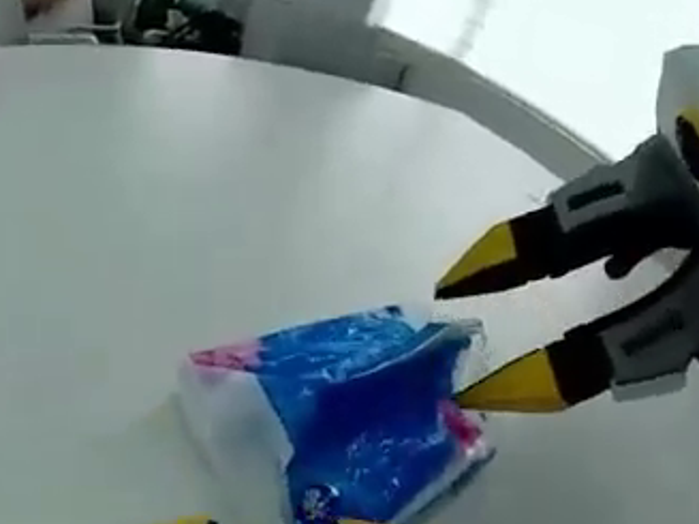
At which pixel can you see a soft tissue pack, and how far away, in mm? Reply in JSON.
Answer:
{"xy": [355, 424], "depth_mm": 165}

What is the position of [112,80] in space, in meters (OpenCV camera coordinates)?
(-0.292, -0.241, 0.491)

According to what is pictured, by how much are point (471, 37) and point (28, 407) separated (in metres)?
2.524

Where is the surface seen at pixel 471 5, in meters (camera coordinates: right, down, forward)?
(0.696, -1.398, 2.135)

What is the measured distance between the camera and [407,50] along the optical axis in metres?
2.391

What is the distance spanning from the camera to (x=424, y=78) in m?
2.348

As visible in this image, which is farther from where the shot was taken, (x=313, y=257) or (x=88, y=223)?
(x=313, y=257)

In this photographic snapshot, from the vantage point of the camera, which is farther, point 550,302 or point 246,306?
point 550,302

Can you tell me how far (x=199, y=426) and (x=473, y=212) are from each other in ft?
1.566

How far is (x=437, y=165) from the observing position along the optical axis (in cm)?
68.6

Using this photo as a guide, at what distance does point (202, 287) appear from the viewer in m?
0.247

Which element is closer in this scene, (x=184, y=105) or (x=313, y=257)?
(x=313, y=257)

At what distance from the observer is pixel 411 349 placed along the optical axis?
0.184 m

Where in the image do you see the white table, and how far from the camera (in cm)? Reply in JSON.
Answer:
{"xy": [56, 176], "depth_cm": 27.8}

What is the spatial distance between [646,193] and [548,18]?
7.385ft

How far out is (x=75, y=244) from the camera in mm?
231

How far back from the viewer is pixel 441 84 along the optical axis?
7.516 ft

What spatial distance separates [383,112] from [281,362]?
0.799m

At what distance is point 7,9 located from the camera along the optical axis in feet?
3.166
